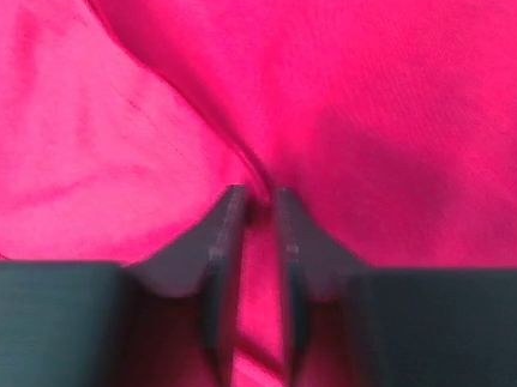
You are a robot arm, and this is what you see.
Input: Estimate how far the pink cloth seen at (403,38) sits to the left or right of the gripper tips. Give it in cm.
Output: 4.2 right
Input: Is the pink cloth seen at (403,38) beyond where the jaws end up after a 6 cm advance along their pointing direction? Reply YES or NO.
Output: NO.
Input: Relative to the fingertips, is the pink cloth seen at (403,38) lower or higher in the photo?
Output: Higher.
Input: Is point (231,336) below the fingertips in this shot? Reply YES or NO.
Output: YES.
